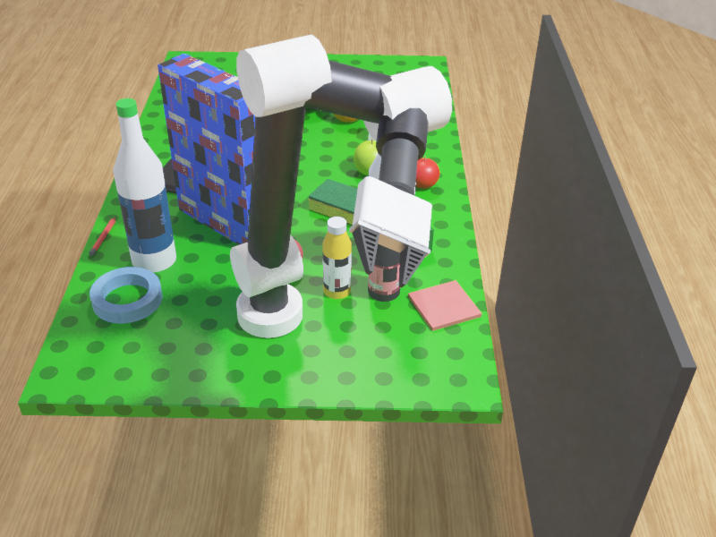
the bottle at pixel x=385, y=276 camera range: 1.33 m.
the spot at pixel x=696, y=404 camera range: 2.34 m.
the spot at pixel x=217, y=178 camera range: 1.42 m.
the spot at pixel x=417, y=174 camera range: 1.59 m.
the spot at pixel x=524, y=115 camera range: 3.60 m.
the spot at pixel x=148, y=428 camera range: 2.25 m.
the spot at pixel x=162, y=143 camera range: 1.74 m.
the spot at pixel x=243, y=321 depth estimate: 1.29 m.
